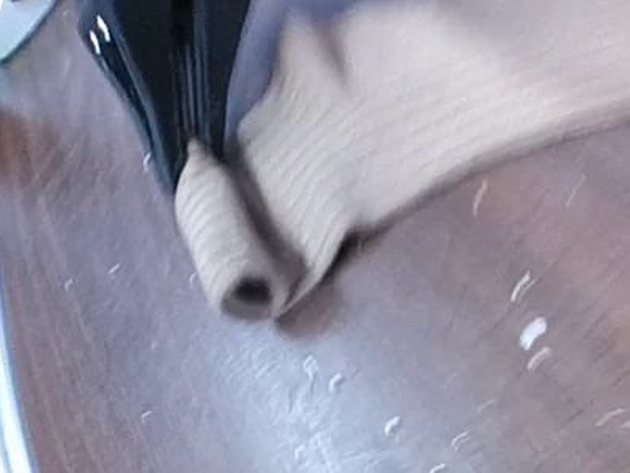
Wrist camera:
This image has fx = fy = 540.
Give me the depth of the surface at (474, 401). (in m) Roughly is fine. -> 0.12 m
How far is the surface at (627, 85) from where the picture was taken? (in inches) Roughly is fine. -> 5 in
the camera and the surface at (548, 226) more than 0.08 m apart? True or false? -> True
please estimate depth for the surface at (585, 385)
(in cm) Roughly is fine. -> 10 cm
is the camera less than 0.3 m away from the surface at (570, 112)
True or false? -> True
